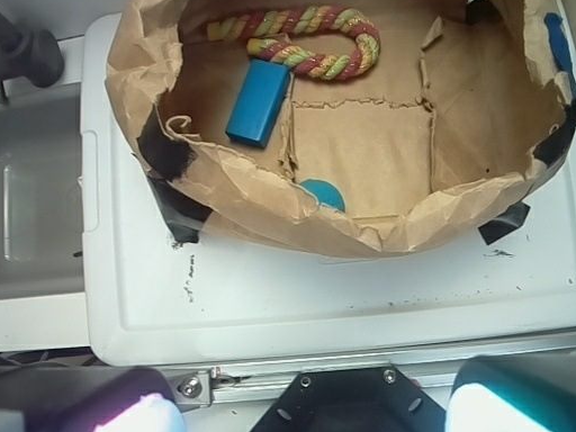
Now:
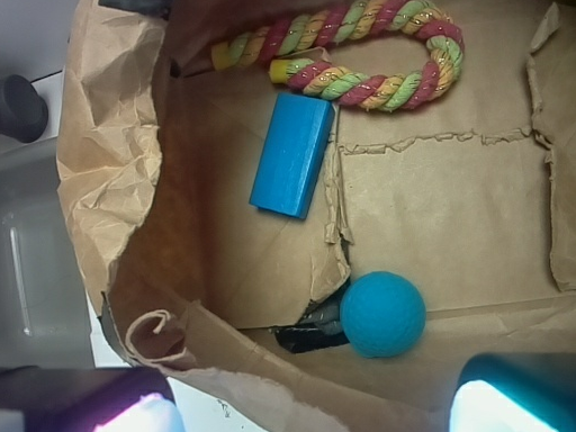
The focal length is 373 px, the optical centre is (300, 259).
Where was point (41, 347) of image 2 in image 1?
[19, 271]
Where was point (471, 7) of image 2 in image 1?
[388, 19]
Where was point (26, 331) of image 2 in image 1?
[6, 256]
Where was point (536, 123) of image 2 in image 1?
[424, 94]
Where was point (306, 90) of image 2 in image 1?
[272, 60]
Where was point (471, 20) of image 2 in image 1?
[387, 28]
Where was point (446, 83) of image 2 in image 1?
[366, 64]
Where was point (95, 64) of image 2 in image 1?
[149, 1]
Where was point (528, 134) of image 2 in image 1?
[420, 102]
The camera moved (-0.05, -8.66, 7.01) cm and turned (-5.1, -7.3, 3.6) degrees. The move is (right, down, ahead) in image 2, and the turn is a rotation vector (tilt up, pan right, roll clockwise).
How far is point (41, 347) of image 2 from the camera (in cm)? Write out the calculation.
Match in image 1: (19, 271)
Lens distortion: too large to triangulate
Depth by eye ≈ 33.0 cm
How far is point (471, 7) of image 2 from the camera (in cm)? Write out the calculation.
Match in image 1: (388, 19)
Lens distortion: too large to triangulate
Depth by eye ≈ 19.1 cm
